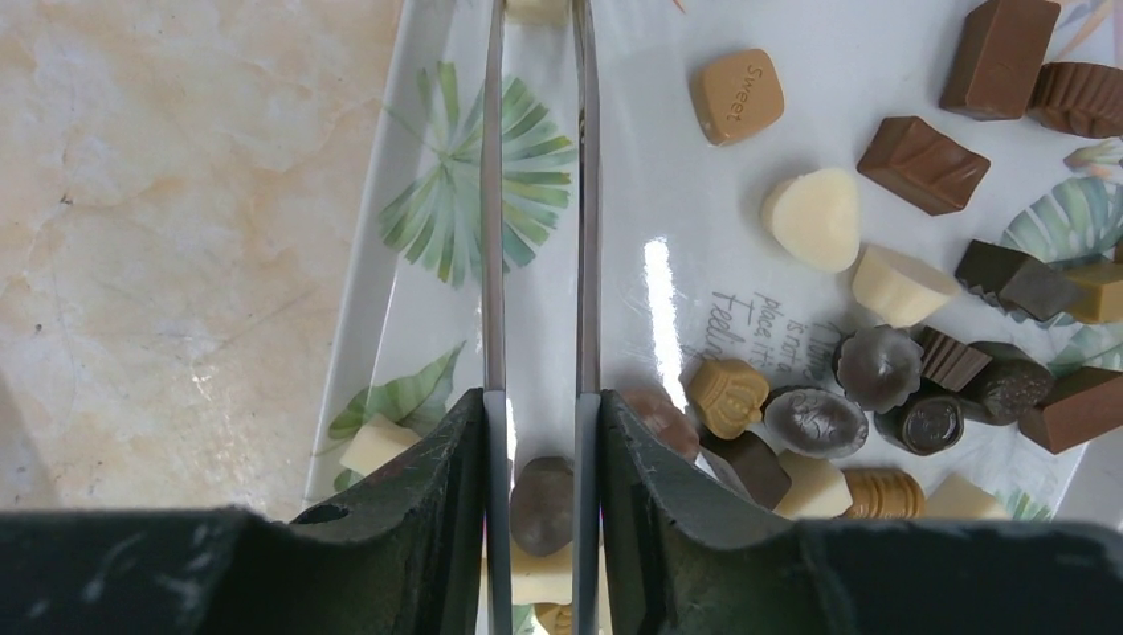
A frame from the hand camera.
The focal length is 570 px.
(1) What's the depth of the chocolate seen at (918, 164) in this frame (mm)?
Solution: 186 mm
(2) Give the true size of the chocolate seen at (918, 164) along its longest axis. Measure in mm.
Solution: 36 mm
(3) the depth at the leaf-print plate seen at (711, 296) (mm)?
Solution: 205 mm
